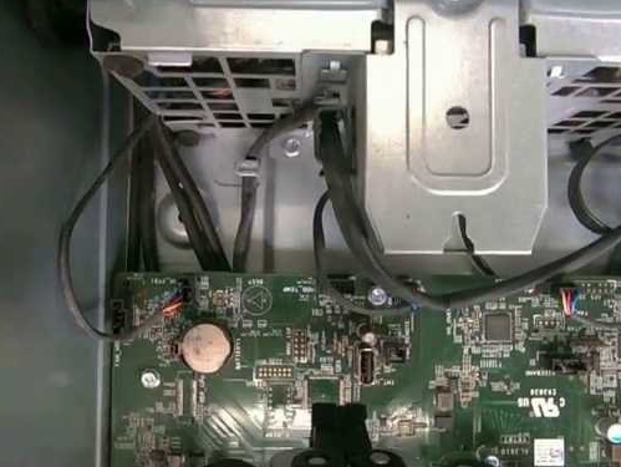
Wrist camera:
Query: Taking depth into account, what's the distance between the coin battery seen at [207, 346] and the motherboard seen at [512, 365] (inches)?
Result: Approximately 5.1 in.
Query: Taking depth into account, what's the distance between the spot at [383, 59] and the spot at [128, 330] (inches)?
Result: Approximately 5.9 in.
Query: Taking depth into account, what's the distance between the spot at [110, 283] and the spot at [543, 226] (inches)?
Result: Approximately 7.6 in.
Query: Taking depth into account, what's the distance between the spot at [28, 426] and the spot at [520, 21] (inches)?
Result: Approximately 7.2 in.
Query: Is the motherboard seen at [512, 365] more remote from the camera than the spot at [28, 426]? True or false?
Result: True.
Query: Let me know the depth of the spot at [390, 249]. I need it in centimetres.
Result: Approximately 12.8 cm.
